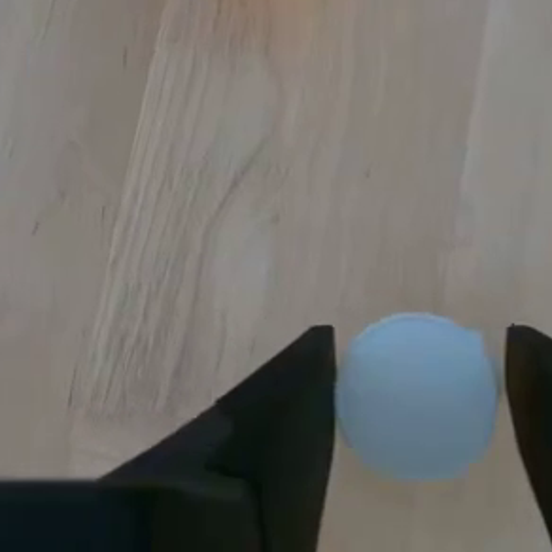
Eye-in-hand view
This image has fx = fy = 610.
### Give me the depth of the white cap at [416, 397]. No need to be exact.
That's 4 in.

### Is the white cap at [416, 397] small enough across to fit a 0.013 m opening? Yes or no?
no

